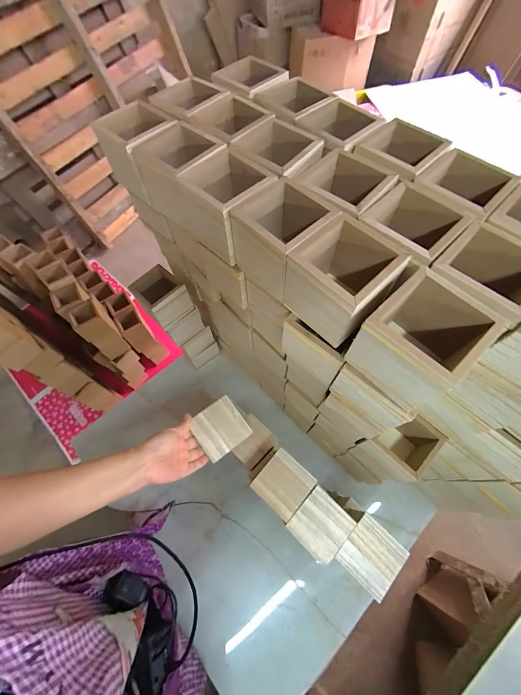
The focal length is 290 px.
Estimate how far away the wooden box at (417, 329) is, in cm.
29.0
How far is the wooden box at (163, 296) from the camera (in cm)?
66.0
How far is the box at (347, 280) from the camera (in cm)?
32.6
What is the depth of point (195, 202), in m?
0.361
